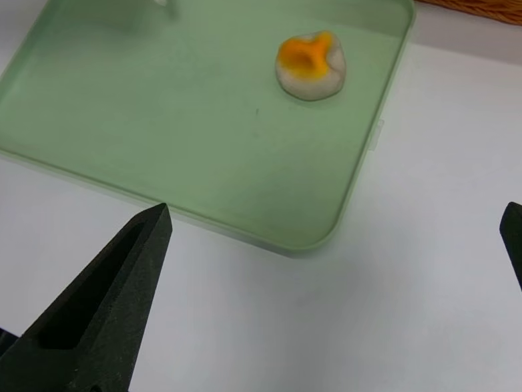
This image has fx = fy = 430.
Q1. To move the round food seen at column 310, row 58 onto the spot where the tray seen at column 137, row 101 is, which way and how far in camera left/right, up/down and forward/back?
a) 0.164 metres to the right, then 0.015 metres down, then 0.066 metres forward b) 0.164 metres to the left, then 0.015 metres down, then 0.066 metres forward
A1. b

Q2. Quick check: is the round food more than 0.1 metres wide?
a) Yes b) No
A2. b

